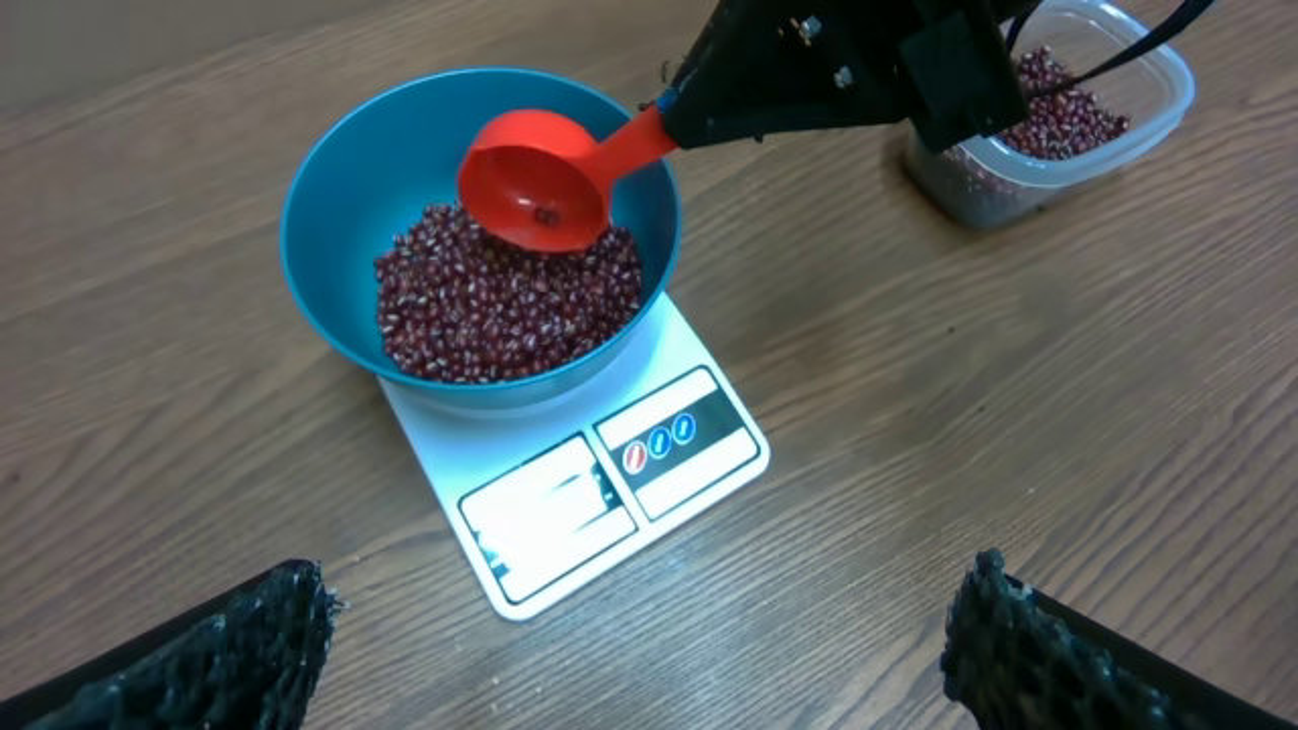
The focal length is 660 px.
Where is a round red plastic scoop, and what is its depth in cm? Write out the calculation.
Position in the image: (538, 173)
Edges: (566, 119), (570, 250)
Apparent span = √((570 - 566)² + (250 - 119)²) = 131 px
Physical span ≈ 5.8 cm
Depth = focal length × physical span / apparent span = 660 × 5.8 / 131 = 29.2 cm
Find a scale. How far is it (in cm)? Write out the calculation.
Position in the image: (574, 475)
Edges: (443, 505), (718, 367)
Apparent span = √((718 - 443)² + (505 - 367)²) = 308 px
Physical span ≈ 15.1 cm
Depth = focal length × physical span / apparent span = 660 × 15.1 / 308 = 32.4 cm
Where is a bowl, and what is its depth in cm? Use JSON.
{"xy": [380, 165], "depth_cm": 31.7}
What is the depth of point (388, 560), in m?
0.31
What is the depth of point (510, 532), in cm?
30.4
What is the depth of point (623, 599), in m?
0.31
